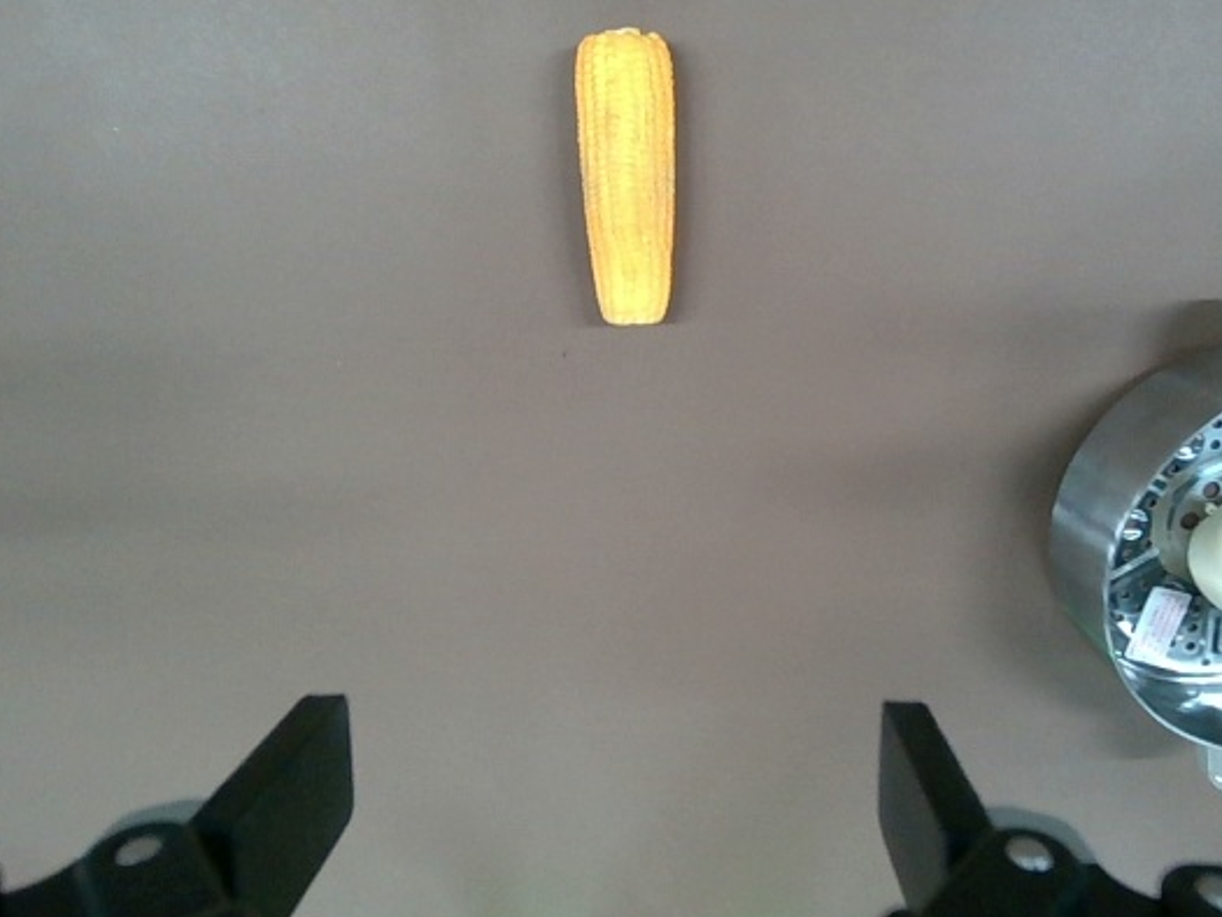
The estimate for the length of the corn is 0.15 metres.
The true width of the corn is 0.05 metres.
